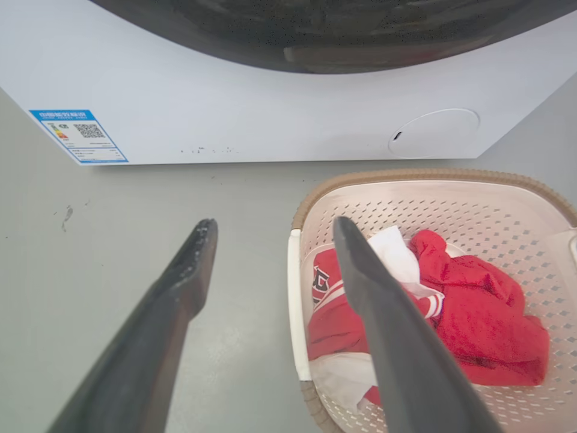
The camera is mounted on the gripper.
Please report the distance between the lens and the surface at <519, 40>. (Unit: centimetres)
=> 27.0 centimetres
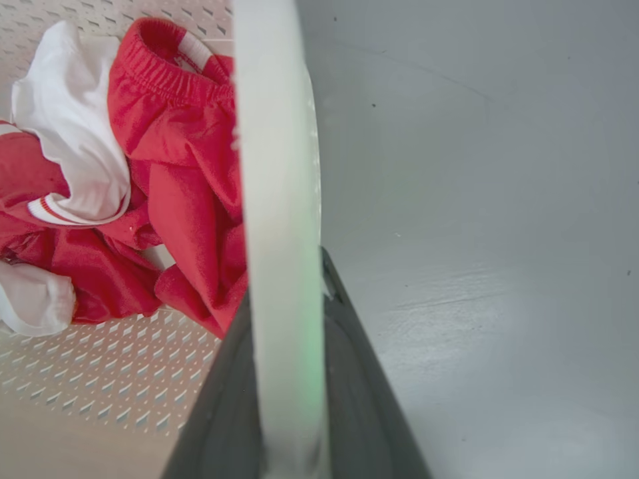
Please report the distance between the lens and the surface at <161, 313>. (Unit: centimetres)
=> 24.0 centimetres
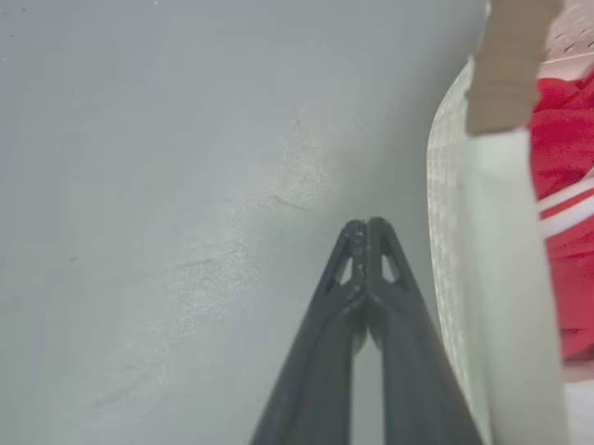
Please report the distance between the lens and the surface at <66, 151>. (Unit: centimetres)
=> 27.0 centimetres
